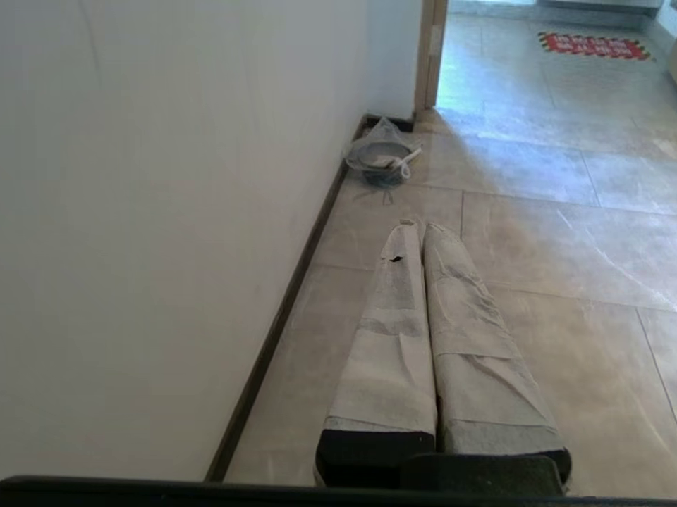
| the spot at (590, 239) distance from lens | 46.6 in |
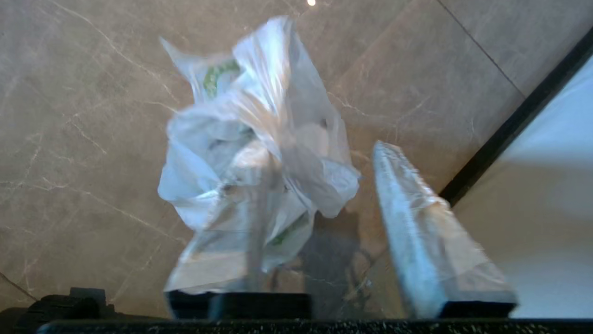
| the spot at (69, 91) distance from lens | 18.2 in |
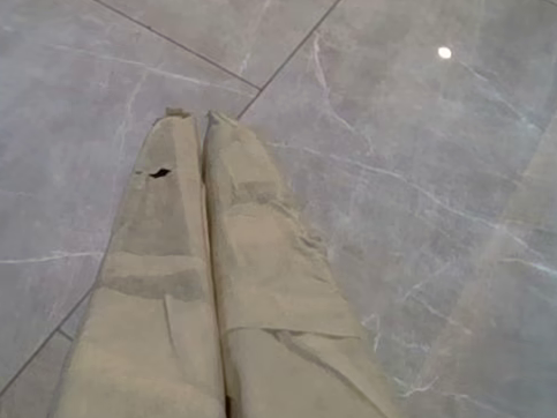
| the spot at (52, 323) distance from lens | 29.9 in |
